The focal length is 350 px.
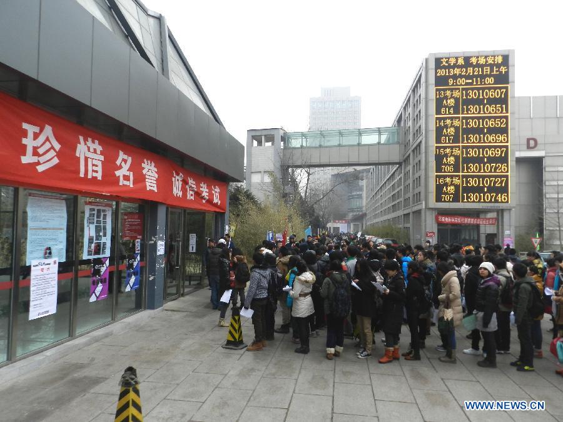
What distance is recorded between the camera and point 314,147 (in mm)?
37094

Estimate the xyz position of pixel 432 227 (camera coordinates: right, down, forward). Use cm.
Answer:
(1379, 154, 3164)

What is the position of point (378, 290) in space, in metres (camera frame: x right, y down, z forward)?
(1.66, 1.36, 5.91)

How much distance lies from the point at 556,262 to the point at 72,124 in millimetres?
9462

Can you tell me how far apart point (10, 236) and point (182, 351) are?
3354mm

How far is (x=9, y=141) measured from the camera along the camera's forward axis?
471 cm

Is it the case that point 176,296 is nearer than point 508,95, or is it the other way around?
point 176,296

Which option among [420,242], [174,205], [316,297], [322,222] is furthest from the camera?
[322,222]

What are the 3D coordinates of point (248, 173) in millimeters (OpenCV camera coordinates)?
(-3539, -4045, 37344)

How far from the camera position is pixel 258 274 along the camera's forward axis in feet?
21.7

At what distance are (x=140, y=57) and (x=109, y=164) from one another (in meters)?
2.20

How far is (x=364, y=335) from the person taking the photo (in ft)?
20.8

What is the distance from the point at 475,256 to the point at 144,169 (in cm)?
735

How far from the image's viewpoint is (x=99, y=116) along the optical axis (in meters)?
6.17

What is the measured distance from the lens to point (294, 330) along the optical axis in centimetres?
709

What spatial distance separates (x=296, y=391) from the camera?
4781 millimetres

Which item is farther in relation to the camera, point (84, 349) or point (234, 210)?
point (234, 210)

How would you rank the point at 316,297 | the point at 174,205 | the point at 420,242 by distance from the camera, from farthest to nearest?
the point at 420,242 > the point at 174,205 > the point at 316,297

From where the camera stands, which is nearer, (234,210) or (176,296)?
(176,296)

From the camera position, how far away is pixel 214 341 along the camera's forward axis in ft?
23.0

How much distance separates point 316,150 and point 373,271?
31.3 metres

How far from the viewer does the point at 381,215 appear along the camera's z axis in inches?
2815

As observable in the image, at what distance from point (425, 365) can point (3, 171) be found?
703 cm
